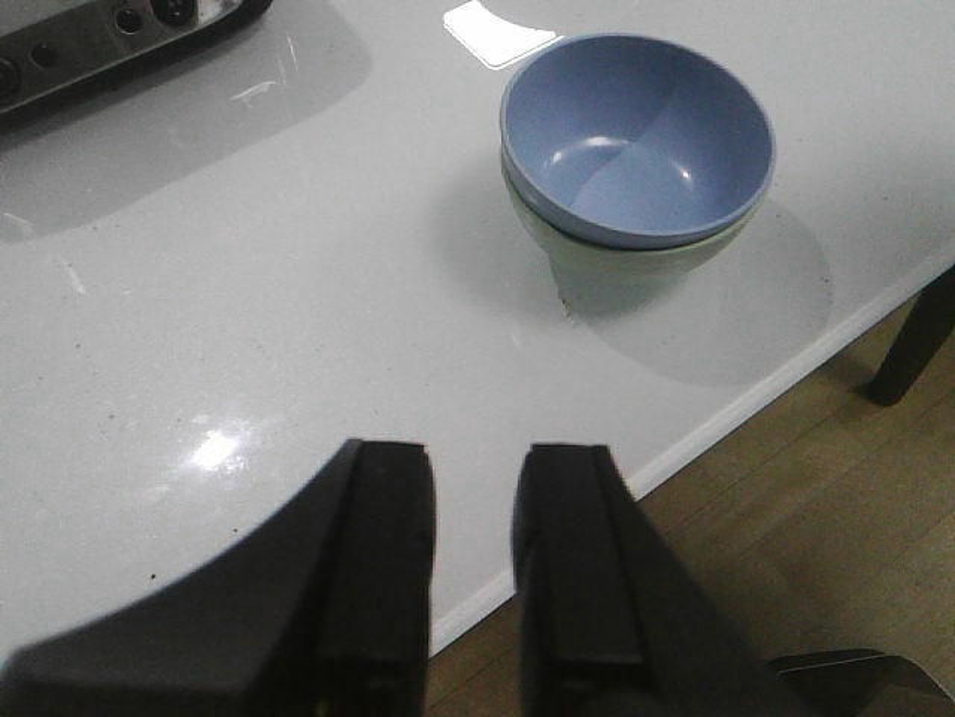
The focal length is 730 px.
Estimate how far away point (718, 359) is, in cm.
36.4
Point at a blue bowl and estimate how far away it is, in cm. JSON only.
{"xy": [637, 145], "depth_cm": 41.6}
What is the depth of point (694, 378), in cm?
35.9
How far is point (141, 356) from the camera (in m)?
0.385
